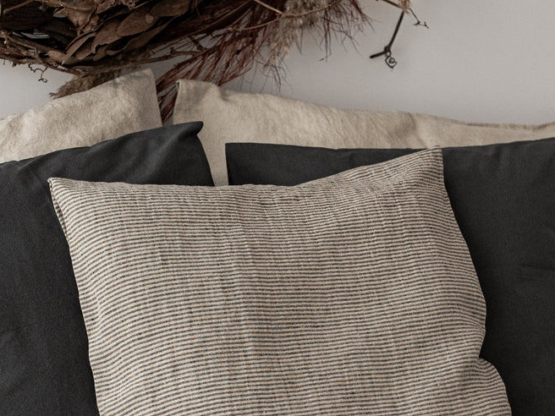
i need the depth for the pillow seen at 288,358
4.3 ft
